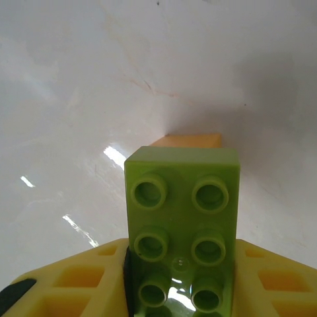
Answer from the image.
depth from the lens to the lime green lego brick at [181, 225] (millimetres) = 75
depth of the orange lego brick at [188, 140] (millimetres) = 130
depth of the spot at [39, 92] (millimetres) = 167
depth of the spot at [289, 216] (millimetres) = 134
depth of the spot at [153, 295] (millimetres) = 80
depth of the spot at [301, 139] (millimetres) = 121
